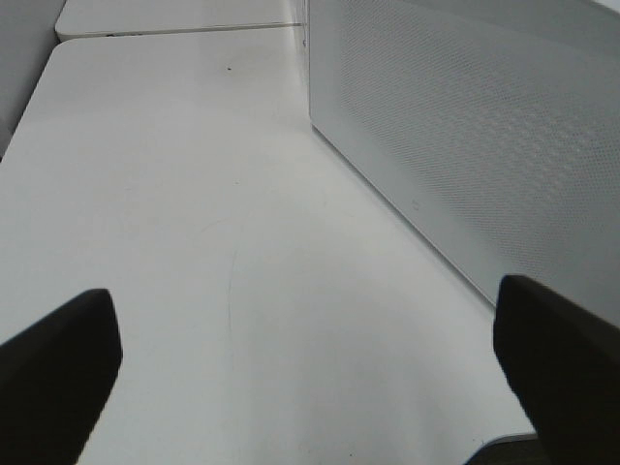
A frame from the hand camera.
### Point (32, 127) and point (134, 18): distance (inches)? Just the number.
10.2

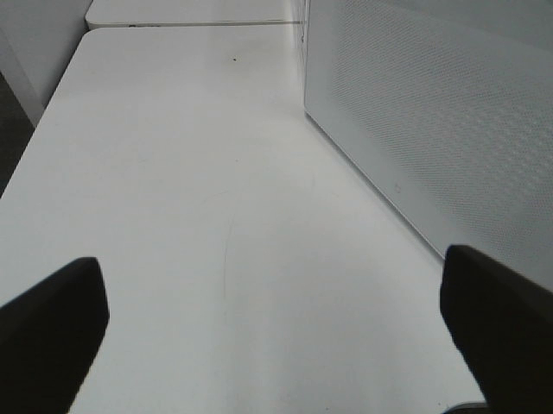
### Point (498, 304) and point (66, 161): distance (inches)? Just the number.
19.9

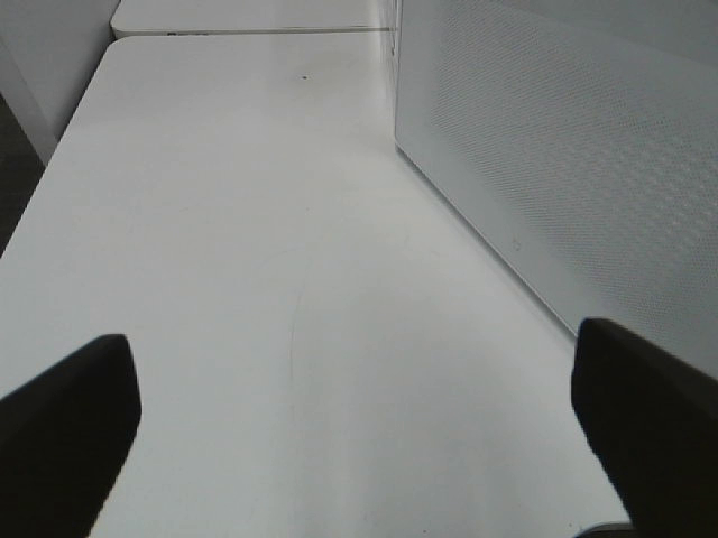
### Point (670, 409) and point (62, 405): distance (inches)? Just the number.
3.9

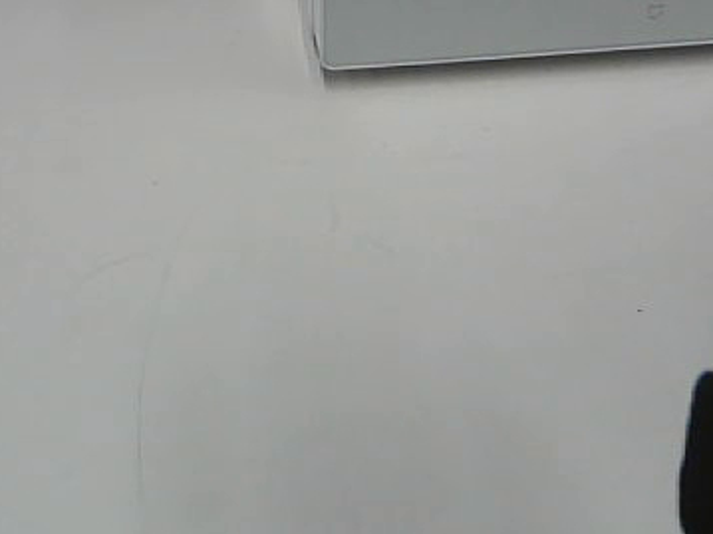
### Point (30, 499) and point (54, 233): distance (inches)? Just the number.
5.5

